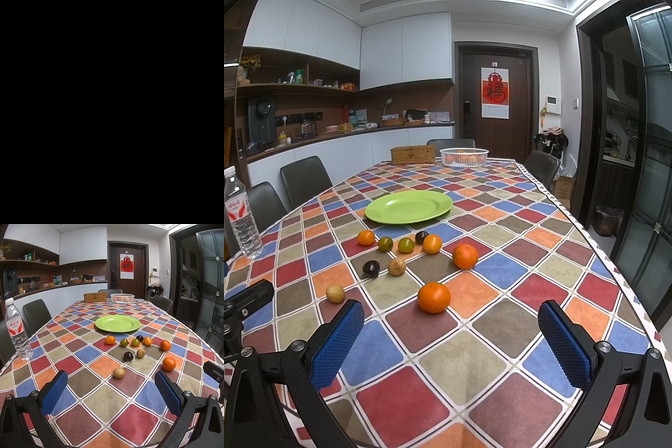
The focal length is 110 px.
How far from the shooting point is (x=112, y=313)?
2.292 feet

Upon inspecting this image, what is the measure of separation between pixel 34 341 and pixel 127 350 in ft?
1.357

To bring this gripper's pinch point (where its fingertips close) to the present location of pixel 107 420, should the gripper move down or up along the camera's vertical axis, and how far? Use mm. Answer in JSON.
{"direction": "down", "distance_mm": 112}

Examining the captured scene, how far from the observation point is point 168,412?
0.149 m

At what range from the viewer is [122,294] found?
1.185m

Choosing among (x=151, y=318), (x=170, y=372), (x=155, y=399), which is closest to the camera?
(x=155, y=399)

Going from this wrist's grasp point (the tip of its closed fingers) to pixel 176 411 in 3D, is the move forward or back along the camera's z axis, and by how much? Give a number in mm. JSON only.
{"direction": "back", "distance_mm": 76}

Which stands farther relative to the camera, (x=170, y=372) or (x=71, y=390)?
(x=170, y=372)

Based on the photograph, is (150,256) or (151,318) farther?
(150,256)

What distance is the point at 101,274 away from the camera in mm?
2088

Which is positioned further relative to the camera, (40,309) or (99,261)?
(99,261)

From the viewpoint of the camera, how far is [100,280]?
2117mm

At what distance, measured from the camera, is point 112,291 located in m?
1.461

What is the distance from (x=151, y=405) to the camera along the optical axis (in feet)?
0.556

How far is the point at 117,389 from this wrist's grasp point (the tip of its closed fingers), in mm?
113

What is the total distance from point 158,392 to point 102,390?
126mm

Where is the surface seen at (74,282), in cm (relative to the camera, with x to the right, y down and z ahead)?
(-80.0, -115.4, 198.0)

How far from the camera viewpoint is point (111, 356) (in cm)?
31.5

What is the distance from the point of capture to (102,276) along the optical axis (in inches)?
81.47

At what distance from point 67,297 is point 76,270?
696 mm

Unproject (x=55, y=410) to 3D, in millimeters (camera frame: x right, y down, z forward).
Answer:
(-116, 149, 153)

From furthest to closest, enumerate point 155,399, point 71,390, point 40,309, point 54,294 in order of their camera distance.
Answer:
point 54,294, point 40,309, point 71,390, point 155,399

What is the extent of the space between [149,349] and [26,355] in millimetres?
434

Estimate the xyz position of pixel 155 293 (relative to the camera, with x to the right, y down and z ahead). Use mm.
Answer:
(951, -948, 2066)

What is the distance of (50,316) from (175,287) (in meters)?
2.217

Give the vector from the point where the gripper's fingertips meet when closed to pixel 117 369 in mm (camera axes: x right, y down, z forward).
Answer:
(15, 37, 108)

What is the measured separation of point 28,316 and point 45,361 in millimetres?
880
